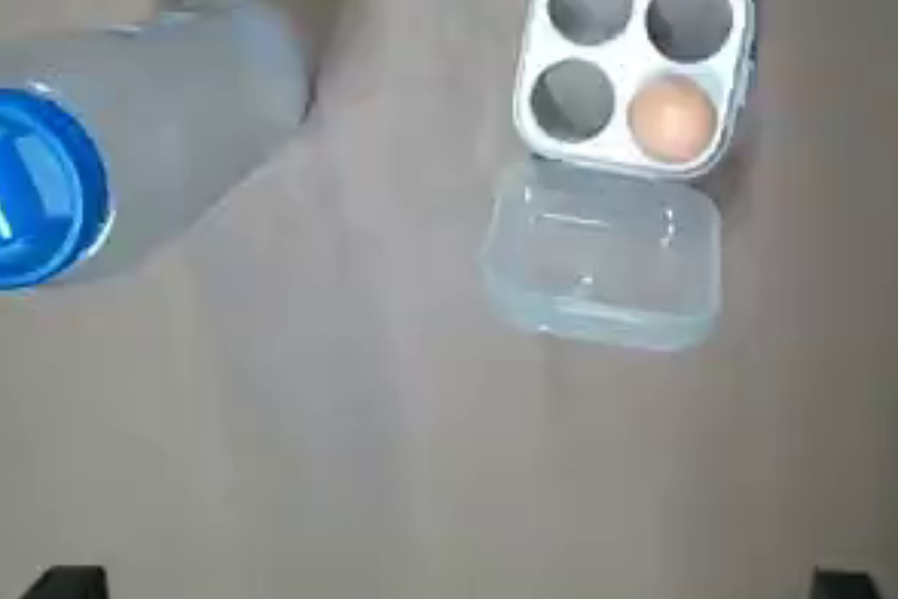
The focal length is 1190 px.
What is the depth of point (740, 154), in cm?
59.9
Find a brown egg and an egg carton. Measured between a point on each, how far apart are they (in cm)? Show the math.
Brown egg: pixel (670, 117), depth ≈ 54.8 cm
Egg carton: pixel (624, 19), depth ≈ 56.8 cm
Difference across the image ≈ 5.2 cm
Depth difference = 56.8 − 54.8 = 2.0 cm
Straight-line distance = √(difference across the image² + depth difference²) = √(5.2² + 2.0²) = 5.6 cm
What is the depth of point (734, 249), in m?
0.61
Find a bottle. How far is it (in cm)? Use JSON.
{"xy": [74, 148], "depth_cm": 36.9}
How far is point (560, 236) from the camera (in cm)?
55.7
